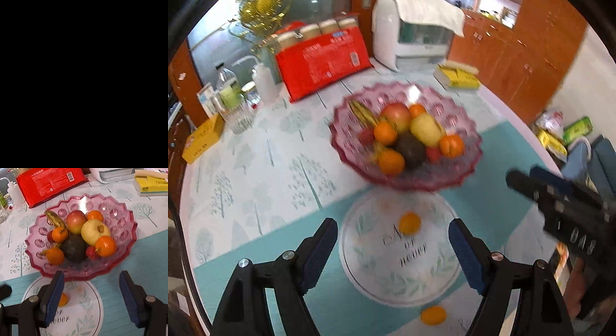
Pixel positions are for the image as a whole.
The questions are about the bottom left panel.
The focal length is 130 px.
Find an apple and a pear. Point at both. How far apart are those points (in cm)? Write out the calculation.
Apple: pixel (76, 222), depth ≈ 33.2 cm
Pear: pixel (94, 230), depth ≈ 29.2 cm
Gap in the image plane ≈ 5.2 cm
Depth gap = 33.2 - 29.2 = 4.0 cm
Total distance = √(gap in the image plane² + depth gap²) = √(5.2² + 4.0²) = 6.6 cm
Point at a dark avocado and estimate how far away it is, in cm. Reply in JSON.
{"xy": [74, 250], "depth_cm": 28.5}
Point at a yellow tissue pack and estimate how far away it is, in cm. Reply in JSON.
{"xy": [152, 185], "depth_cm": 41.3}
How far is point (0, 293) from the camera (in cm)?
10.6
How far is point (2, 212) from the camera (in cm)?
49.4
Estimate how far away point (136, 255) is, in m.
0.308
